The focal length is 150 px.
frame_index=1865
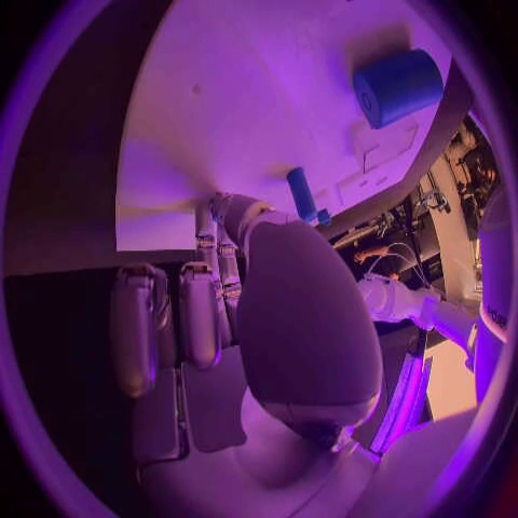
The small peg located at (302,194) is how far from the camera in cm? 11.0
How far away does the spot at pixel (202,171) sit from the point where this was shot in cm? 9.6
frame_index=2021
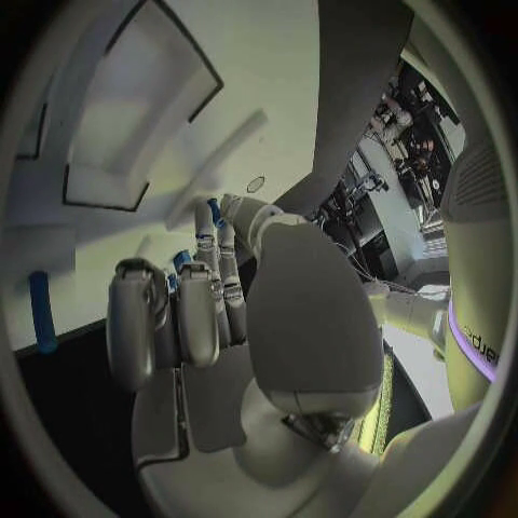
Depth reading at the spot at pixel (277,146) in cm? 11.9
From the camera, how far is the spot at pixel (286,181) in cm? 20.0
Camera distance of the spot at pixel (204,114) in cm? 6.0
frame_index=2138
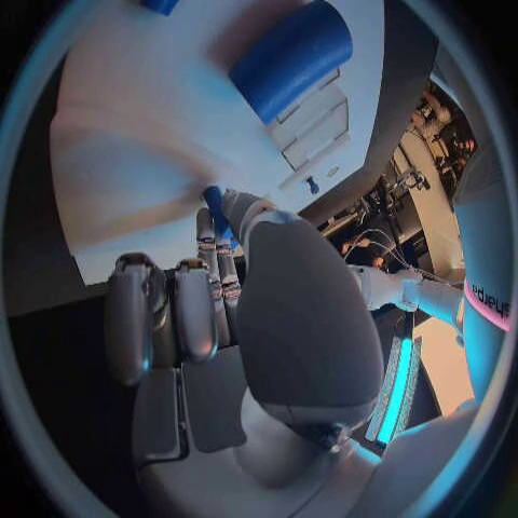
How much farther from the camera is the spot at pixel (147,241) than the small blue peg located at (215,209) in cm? 2.1
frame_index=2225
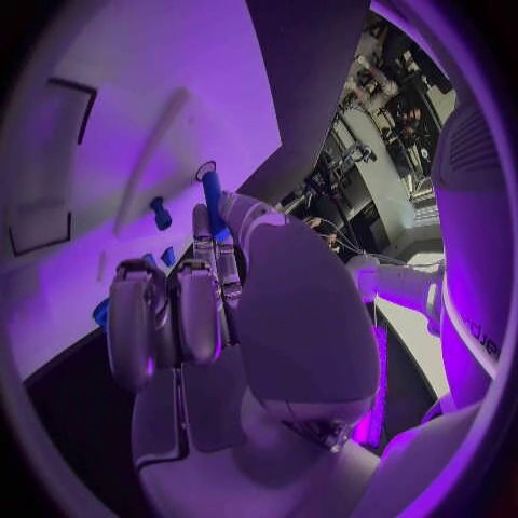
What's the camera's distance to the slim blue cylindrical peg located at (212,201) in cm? 12.0
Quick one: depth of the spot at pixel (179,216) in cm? 15.1
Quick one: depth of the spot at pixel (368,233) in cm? 222.4
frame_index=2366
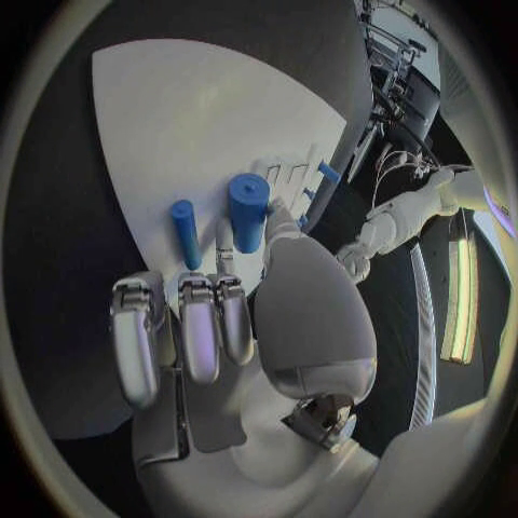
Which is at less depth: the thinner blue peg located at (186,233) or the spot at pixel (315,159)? thinner blue peg located at (186,233)
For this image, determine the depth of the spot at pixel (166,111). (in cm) 4.9
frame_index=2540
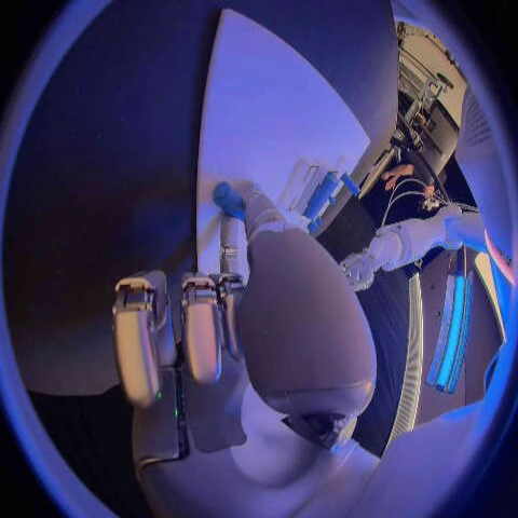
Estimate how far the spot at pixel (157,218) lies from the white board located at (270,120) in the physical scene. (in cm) 9.3
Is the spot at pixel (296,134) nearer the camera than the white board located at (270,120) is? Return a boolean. False
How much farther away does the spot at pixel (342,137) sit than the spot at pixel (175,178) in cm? 8.2
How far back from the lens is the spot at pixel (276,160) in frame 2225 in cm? 23.6
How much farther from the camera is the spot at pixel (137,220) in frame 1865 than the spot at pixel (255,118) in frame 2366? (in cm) 2.2
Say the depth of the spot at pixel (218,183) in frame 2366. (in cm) 10.4
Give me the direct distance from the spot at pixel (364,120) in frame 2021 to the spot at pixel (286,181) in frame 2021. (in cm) 15.8
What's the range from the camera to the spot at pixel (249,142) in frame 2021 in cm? 9.4
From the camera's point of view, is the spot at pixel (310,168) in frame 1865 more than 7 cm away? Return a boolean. True
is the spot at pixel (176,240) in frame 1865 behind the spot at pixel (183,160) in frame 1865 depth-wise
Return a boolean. True
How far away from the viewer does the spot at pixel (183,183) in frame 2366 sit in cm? 8.1
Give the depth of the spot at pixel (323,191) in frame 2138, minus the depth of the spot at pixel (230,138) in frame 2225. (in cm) 16.3
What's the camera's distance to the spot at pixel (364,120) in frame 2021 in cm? 14.8
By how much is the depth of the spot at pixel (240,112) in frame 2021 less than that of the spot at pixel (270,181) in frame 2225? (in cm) 23.9
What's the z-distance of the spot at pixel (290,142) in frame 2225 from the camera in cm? 20.8
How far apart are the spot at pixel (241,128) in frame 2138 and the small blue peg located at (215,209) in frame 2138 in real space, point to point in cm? 5.8
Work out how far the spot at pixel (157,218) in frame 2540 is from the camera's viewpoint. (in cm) 8.2
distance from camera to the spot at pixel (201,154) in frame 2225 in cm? 10.4
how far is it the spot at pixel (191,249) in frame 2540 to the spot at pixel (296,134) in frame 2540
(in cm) 12.6
